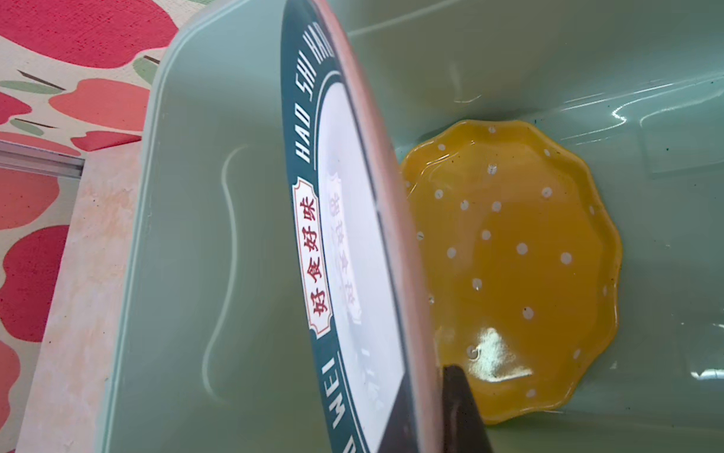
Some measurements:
Q: I'd like the distance from the camera to point x=0, y=278.
A) 31.3 inches
B) 64.3 inches
A: A)
Q: Which lies at the greater depth: point x=366, y=374 or point x=642, y=323?
A) point x=642, y=323
B) point x=366, y=374
A: A)
Q: Give me the range from the camera to point x=122, y=28.
A) 8.4 inches
B) 15.2 inches
A: B)
Q: At what distance from the camera does point x=647, y=154 appear?
A) 9.2 inches
B) 13.2 inches
A: A)
Q: Give me the range from the camera to point x=649, y=323.
A) 39.2 inches
B) 18.8 inches
C) 9.1 inches
D) 81.4 inches
A: C)
Q: how about point x=266, y=404, is it farther than 4.5 inches from the camera
A) No
B) Yes
A: B)
